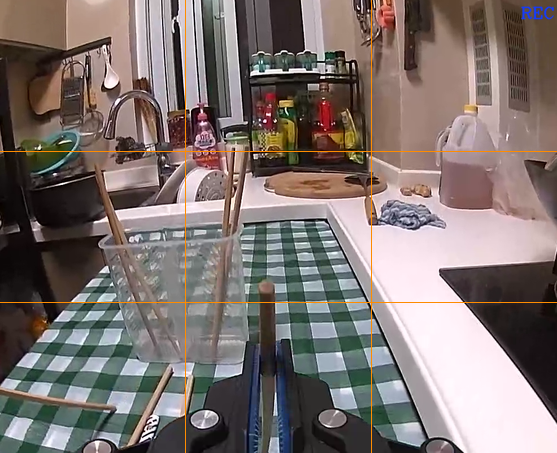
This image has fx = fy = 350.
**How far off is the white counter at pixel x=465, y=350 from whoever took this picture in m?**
about 0.281 m

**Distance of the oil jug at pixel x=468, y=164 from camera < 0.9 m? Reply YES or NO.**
YES

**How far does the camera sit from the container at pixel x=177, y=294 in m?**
about 0.347 m

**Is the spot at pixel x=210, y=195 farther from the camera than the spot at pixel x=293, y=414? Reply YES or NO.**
YES

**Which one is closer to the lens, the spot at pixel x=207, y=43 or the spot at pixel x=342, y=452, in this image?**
the spot at pixel x=342, y=452

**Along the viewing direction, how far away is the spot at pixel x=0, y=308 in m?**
about 0.749 m

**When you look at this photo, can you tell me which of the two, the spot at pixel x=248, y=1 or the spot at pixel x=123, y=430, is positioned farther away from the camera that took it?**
the spot at pixel x=248, y=1

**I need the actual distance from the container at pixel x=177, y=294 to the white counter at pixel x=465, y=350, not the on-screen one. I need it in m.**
about 0.297 m

